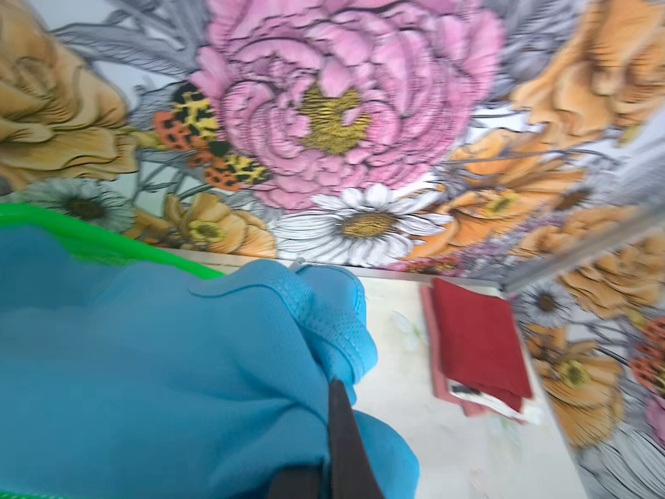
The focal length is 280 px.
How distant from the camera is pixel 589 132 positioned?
413 millimetres

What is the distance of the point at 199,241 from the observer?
19.77 inches

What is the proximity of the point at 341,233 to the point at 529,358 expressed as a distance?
0.666 metres

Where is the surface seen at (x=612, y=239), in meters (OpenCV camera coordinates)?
(0.639, -0.022, 0.657)

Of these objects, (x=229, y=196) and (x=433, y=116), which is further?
(x=229, y=196)

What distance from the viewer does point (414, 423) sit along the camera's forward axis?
52.2 cm

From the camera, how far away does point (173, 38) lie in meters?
0.247

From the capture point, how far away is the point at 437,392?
56.2 centimetres

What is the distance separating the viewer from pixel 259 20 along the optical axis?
0.246 meters

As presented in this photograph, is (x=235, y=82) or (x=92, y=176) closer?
(x=235, y=82)

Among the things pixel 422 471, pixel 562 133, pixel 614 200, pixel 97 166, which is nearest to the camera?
pixel 97 166

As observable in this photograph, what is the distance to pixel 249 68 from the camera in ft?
0.913

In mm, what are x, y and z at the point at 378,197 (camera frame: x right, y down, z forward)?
(77, -83, 471)

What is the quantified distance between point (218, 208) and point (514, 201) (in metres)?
0.530

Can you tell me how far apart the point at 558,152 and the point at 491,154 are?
0.374ft

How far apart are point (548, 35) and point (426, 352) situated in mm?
519

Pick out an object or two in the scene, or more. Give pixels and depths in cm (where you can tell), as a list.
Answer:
- sky-blue cloth t-shirt [109,367]
- floral-printed wall [346,108]: 33.0 cm

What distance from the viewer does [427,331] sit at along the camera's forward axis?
0.634m
